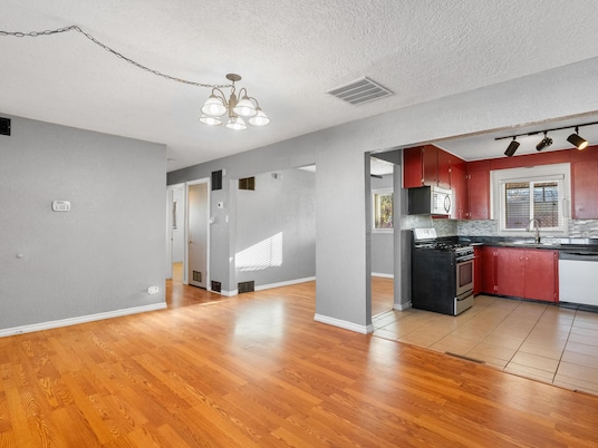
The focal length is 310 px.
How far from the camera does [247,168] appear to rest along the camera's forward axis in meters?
5.50

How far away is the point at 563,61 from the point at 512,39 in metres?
0.62

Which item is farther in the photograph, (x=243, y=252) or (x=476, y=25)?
(x=243, y=252)

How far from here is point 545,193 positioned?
5.48 meters

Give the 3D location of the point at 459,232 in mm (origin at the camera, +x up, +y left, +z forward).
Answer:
(-174, -3389, 6452)

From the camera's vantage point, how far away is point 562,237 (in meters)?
5.27

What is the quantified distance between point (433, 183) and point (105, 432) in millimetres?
4822

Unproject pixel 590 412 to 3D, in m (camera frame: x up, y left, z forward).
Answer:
(-1.30, -2.02, 2.08)

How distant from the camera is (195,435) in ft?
6.58

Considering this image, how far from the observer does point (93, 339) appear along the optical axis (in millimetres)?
3762

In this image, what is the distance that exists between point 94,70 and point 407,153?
158 inches

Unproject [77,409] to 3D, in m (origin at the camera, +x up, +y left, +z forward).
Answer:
(-1.32, 1.57, 2.33)

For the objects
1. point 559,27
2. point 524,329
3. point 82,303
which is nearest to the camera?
point 559,27

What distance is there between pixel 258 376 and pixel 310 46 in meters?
2.72

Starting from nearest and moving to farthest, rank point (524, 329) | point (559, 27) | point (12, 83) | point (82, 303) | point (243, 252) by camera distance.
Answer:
1. point (559, 27)
2. point (12, 83)
3. point (524, 329)
4. point (82, 303)
5. point (243, 252)

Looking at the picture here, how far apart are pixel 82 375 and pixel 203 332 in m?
1.28

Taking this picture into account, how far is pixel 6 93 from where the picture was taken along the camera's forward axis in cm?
329

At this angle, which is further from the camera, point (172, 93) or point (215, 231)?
point (215, 231)

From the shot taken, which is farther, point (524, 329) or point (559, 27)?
point (524, 329)

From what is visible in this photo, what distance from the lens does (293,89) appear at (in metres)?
3.05

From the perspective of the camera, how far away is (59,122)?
420 centimetres

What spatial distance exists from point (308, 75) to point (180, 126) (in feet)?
7.33

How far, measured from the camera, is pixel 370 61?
251cm
